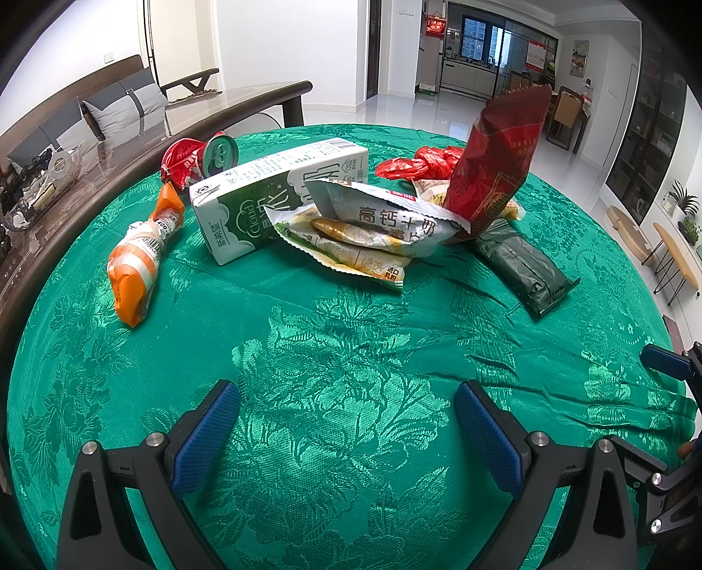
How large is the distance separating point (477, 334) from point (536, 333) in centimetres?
4.1

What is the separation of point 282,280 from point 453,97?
4.741 m

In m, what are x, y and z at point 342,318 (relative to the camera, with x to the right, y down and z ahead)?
(-0.002, 0.007, 0.131)

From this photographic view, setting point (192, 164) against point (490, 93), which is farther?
point (490, 93)

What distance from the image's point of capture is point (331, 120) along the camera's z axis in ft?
5.583

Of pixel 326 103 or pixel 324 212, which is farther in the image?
pixel 326 103

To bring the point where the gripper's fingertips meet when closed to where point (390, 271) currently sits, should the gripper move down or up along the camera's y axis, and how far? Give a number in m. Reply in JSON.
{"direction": "up", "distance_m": 0.052}

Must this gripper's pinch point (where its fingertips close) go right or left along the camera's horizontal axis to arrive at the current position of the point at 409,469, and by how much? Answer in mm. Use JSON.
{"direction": "right", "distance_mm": 25}

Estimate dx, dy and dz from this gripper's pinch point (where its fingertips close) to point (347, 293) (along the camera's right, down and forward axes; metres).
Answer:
(0.001, -0.040, 0.010)

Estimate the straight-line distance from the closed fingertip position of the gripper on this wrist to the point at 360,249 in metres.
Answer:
0.064

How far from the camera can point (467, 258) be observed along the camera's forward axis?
0.157 metres

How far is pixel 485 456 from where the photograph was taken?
0.074 m

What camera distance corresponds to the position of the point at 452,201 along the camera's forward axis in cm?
13.9

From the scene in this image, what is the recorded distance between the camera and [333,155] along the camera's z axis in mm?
149

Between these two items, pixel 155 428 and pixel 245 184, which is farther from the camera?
pixel 245 184

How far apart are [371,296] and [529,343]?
9.1 cm

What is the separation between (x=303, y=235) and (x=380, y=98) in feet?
10.571

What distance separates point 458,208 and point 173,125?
0.538 meters

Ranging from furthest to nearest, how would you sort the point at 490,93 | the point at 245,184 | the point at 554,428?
the point at 490,93
the point at 245,184
the point at 554,428

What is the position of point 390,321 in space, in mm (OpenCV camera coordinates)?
(22, 8, 130)

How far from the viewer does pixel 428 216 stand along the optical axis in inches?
5.09

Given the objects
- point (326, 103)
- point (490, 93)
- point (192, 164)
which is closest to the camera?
point (192, 164)

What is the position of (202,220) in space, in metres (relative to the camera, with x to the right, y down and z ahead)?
(-0.080, -0.047, 0.130)

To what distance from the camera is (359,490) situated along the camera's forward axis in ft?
0.277

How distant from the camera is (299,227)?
141mm

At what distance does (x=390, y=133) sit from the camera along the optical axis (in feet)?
1.014

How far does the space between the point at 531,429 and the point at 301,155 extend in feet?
0.645
